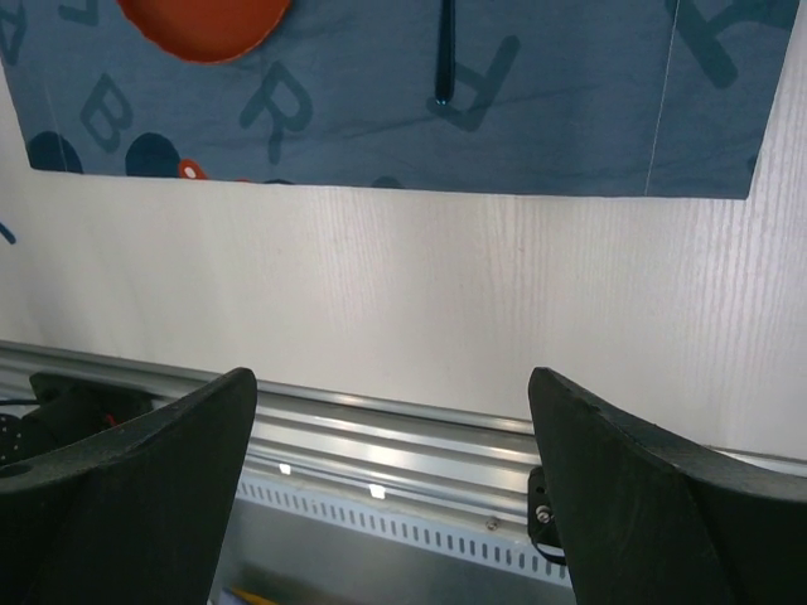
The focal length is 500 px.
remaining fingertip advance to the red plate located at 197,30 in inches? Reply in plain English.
Approx. 11 in.
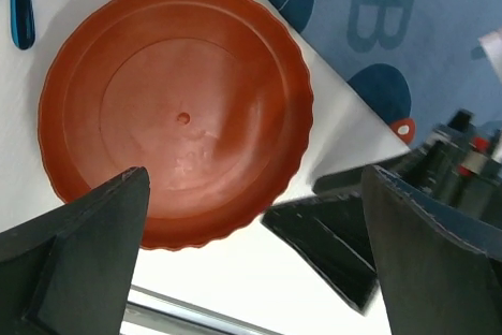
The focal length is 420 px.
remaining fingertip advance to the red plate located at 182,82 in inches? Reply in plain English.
Approx. 4 in.
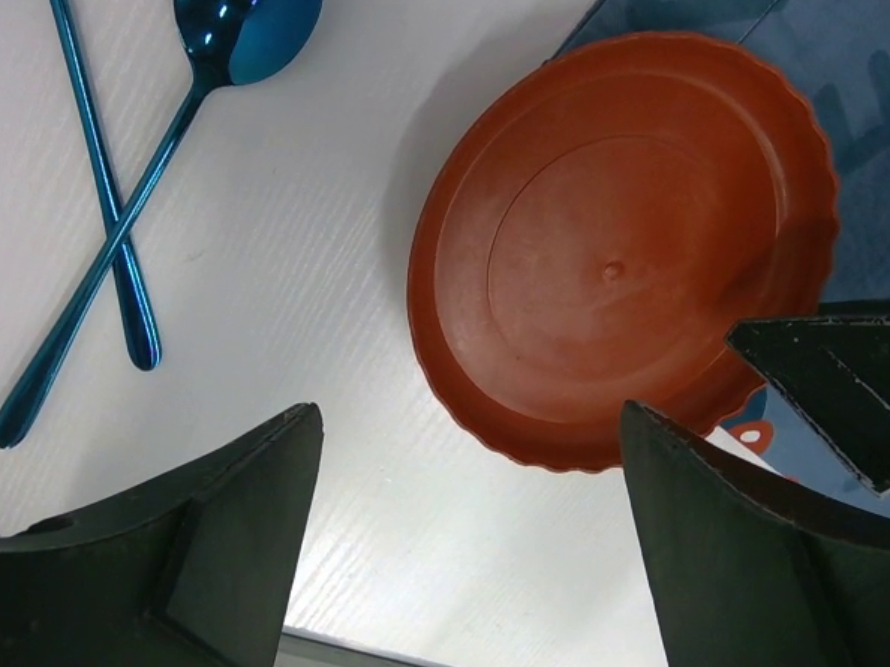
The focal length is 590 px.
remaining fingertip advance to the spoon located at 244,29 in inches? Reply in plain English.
Approx. 4 in.
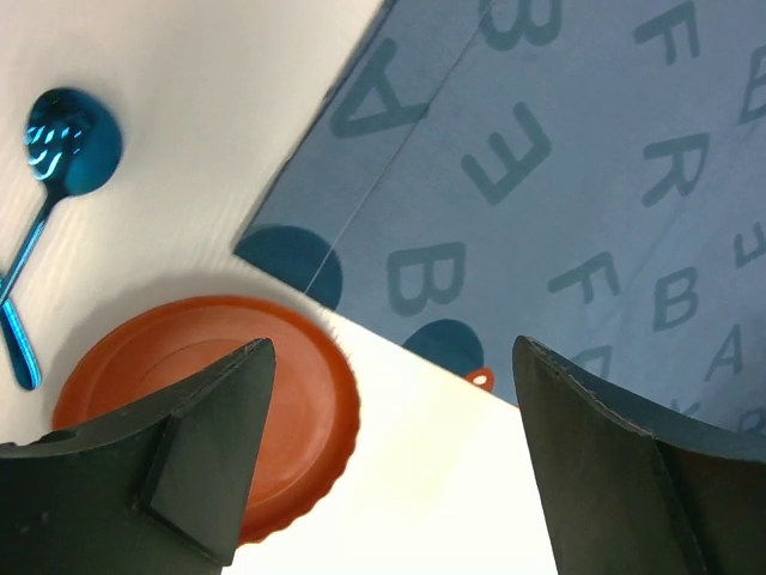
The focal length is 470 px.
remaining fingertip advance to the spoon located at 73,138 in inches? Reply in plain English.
Approx. 4 in.
